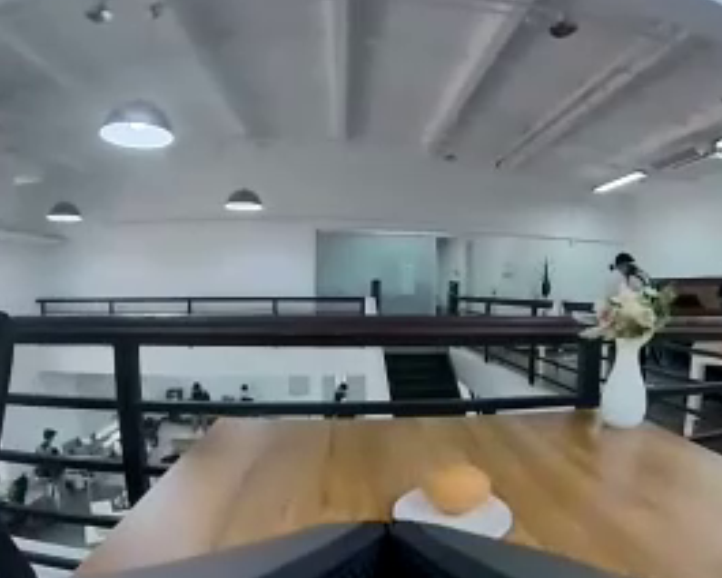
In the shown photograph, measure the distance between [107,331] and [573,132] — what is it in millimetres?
5627

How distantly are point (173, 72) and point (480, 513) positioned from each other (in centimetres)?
501.5

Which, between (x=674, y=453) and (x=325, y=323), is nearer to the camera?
(x=674, y=453)

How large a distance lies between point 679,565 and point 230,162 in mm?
6437

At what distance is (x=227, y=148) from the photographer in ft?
19.463

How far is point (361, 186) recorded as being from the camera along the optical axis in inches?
236.56

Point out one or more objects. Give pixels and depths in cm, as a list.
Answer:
- bun (456, 486): 47.7 cm

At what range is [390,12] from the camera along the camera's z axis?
11.362ft

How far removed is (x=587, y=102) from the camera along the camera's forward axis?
13.158 ft

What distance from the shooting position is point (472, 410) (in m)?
1.022

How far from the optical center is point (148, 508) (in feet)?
1.591

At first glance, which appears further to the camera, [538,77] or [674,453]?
[538,77]

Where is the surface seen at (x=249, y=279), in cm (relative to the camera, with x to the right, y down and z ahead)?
(-164.1, -15.0, 598.5)

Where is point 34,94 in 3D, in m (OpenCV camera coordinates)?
(-3.893, -2.362, 4.036)

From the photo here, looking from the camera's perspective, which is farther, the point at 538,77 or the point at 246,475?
the point at 538,77

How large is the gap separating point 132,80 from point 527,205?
5458 mm

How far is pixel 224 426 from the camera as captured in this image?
829 millimetres

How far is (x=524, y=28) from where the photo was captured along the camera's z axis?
3.277 meters
